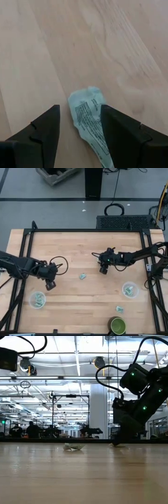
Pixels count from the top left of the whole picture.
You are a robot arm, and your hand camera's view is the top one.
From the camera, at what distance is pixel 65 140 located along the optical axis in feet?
0.353

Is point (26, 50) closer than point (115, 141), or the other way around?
point (115, 141)

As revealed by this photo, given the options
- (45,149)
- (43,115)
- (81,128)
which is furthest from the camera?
(81,128)

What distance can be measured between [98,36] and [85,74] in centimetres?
4.4

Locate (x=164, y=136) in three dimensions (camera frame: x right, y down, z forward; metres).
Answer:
(0.034, 0.022, 0.068)

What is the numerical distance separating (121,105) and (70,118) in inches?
1.72

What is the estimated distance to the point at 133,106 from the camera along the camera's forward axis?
131 millimetres

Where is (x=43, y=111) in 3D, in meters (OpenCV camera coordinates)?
(-0.031, 0.021, 0.111)

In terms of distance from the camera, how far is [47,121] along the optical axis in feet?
0.247

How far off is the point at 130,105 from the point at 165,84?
42 millimetres

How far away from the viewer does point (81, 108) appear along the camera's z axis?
11.7 centimetres

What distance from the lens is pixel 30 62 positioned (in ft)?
0.404

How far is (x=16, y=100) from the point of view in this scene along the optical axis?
4.30 inches

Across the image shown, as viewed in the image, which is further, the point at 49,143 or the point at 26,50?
the point at 26,50

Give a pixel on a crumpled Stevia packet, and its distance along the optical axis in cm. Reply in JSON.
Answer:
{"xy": [88, 122], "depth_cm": 11.5}

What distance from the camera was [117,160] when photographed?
0.270 ft

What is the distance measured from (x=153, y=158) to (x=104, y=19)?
0.456 feet

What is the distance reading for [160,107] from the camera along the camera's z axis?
0.137 m
